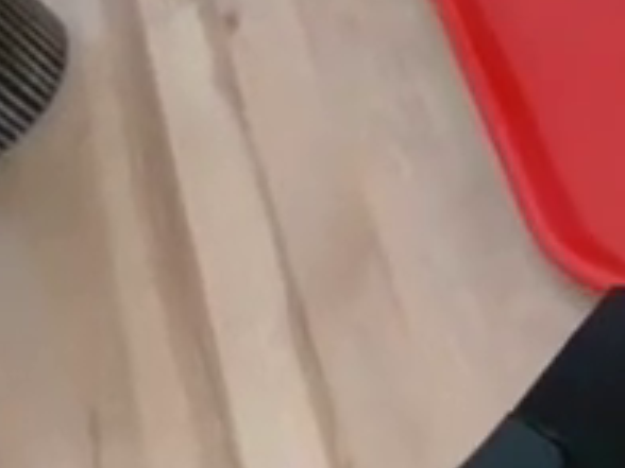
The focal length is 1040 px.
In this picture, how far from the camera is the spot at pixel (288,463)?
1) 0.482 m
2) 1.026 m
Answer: 1
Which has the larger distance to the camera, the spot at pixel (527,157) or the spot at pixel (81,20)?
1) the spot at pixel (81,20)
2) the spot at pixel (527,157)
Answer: 1
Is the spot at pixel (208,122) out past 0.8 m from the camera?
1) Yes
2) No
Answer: 2
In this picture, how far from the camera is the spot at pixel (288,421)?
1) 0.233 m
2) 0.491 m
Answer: 2
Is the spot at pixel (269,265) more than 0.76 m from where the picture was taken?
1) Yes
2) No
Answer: 2
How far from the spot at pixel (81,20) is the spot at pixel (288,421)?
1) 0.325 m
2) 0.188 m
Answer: 1
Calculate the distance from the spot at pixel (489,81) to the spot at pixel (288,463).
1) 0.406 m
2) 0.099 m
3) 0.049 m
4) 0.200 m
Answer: 4
